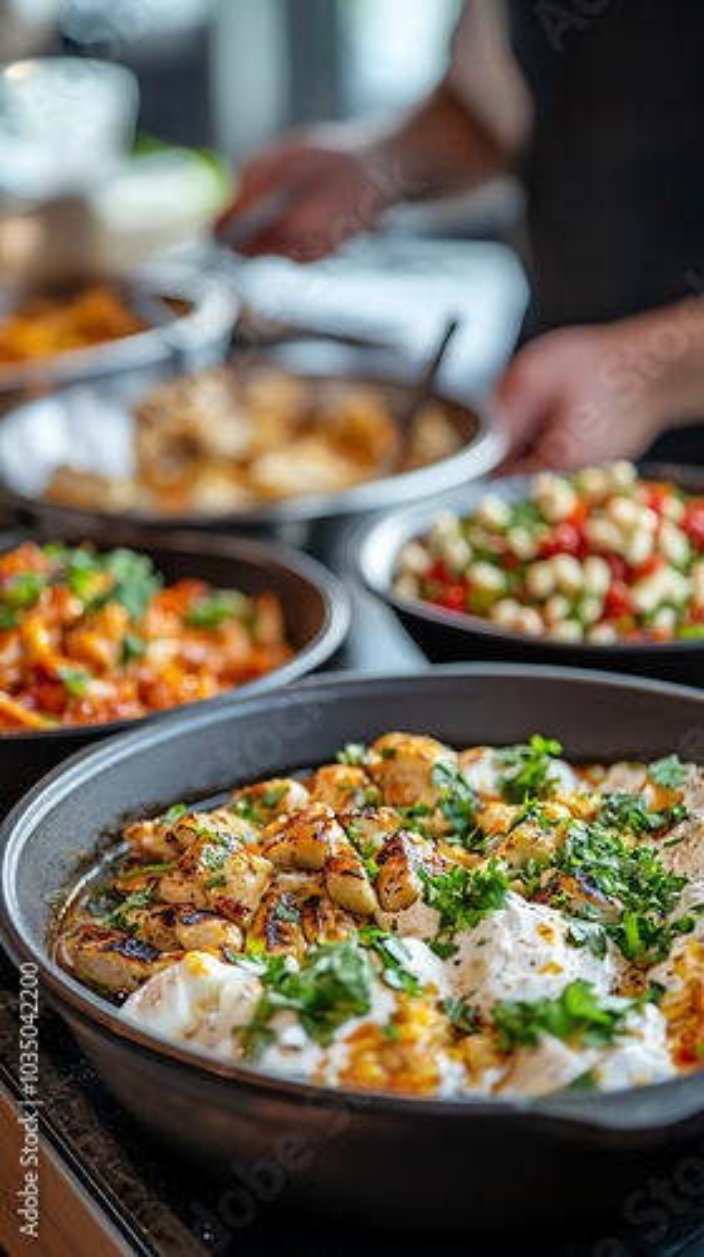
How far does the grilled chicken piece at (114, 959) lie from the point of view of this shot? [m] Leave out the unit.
0.806
